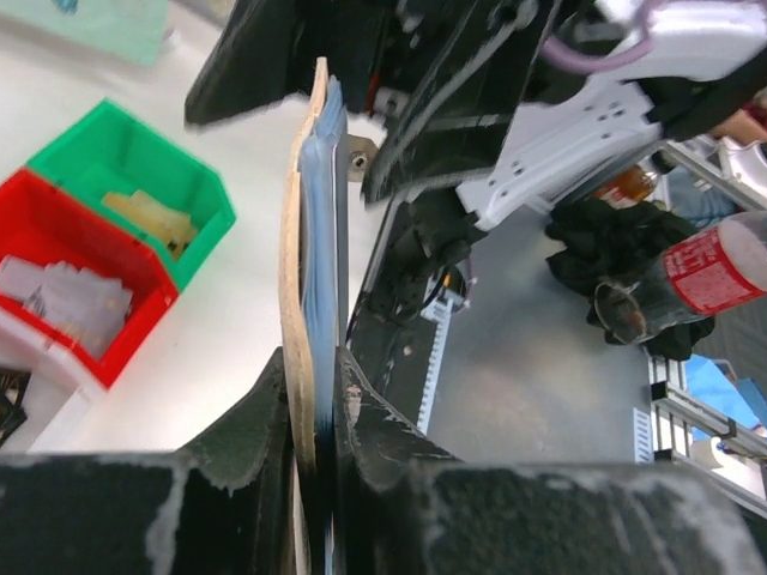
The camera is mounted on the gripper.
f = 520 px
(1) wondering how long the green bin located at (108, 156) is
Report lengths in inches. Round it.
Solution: approx. 7in
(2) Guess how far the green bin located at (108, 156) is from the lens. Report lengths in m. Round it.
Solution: approx. 0.57m
